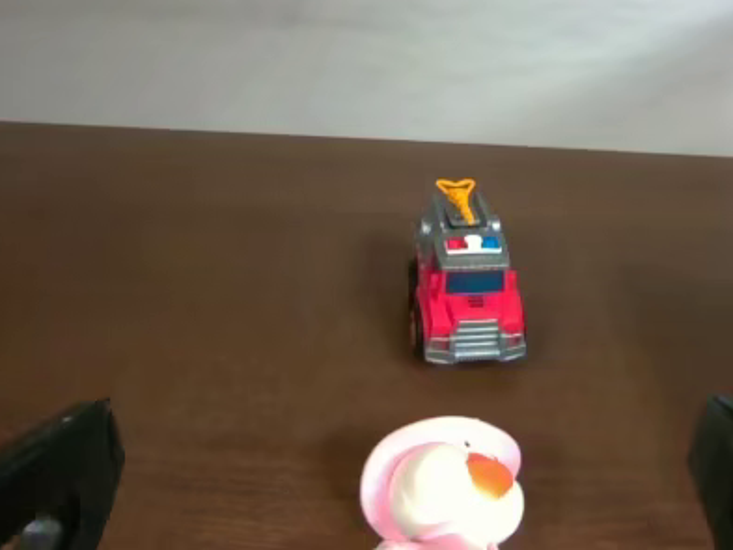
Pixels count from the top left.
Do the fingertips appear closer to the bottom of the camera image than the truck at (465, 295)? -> Yep.
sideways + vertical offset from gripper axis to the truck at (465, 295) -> Right: 31mm; down: 115mm.
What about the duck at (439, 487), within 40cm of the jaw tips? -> Yep.
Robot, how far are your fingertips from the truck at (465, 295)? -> Approx. 242mm.
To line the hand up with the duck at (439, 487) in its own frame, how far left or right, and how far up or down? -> Right: 11mm; down: 119mm.
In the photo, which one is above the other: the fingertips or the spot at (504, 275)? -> The spot at (504, 275).
